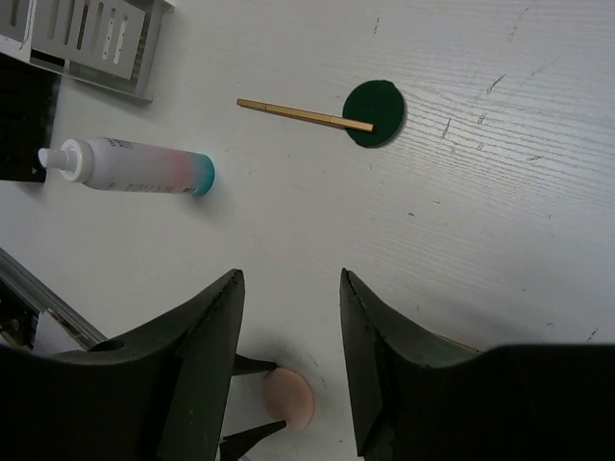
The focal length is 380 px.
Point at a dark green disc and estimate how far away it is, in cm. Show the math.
Position in the image: (377, 103)
Opposite edges: (374, 81), (374, 146)
Apparent span = 146 - 81 = 65 px
True span ≈ 5.3 cm
Depth = focal length × true span / apparent span = 380 × 5.3 / 65 = 31.0 cm
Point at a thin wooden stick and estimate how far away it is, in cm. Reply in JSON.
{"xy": [291, 112], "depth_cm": 33.8}
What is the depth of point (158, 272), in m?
0.457
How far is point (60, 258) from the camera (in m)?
0.573
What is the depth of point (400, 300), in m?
0.305
